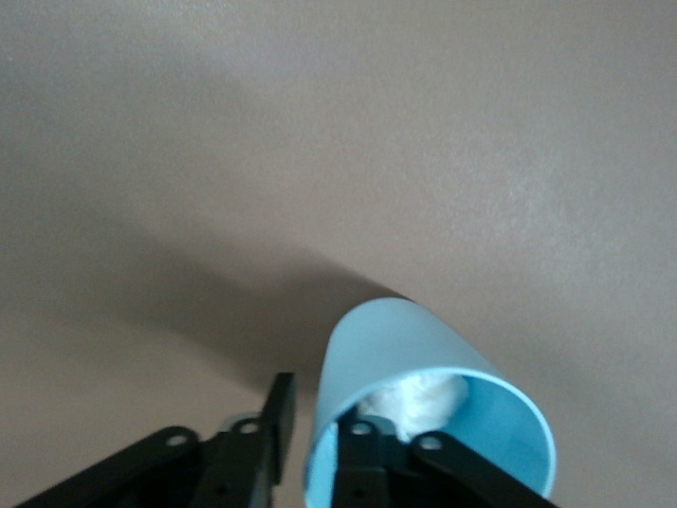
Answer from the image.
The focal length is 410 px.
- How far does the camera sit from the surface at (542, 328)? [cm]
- 19.4 centimeters
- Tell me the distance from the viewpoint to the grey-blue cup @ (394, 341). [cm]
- 14.2 centimeters
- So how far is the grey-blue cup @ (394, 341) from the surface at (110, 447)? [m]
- 0.159 meters
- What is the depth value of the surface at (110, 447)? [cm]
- 20.1 centimeters
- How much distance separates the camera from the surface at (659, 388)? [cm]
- 20.6 centimeters
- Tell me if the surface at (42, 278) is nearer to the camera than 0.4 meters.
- yes
